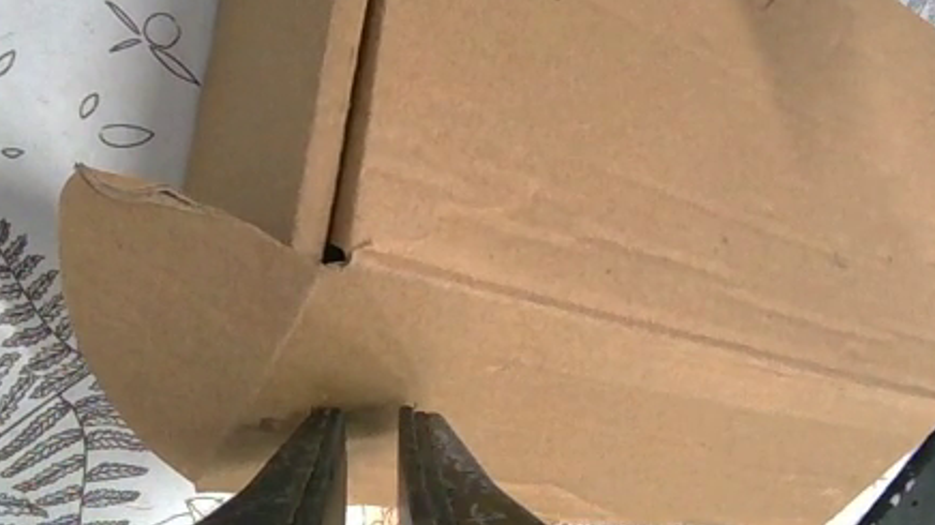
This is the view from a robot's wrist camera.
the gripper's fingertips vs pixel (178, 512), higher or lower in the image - higher
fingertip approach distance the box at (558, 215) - 1.1 inches
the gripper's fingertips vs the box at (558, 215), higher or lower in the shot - lower
